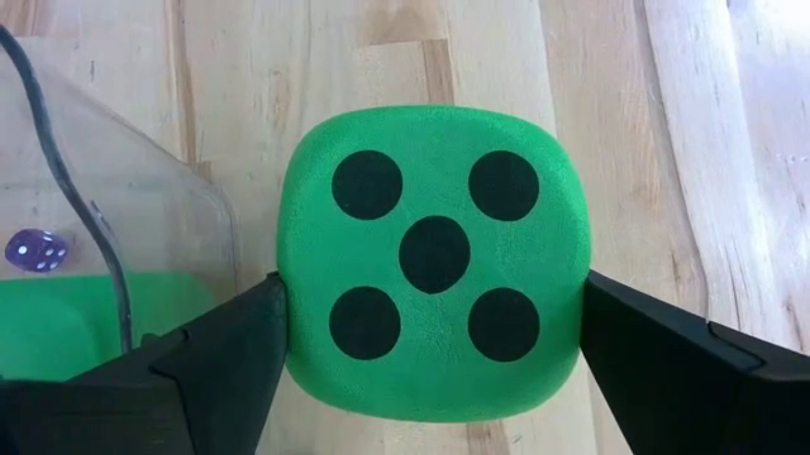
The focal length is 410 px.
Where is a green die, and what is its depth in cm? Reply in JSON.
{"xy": [434, 231], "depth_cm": 9.8}
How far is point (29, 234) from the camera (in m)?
0.161
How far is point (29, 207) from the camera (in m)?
0.176
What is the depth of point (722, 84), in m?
0.187
